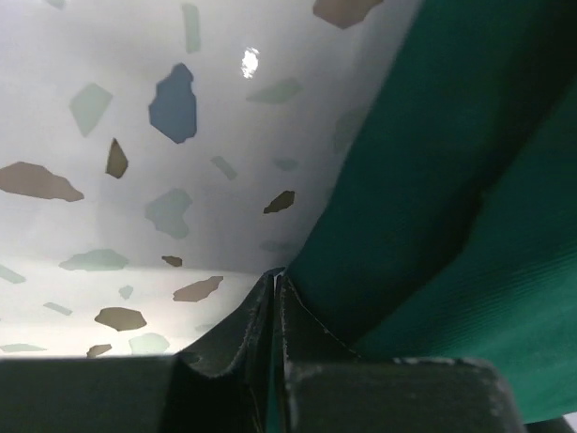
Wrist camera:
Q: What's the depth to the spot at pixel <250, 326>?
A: Roughly 9.2 cm
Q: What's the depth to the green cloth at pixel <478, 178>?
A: Roughly 11.1 cm
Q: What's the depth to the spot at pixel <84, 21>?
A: Roughly 7.7 cm
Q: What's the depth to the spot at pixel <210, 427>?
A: Roughly 4.6 cm
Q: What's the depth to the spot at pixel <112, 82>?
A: Roughly 8.7 cm
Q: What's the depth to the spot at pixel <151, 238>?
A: Roughly 12.5 cm
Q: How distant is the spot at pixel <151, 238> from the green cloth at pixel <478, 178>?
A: Roughly 10.8 cm
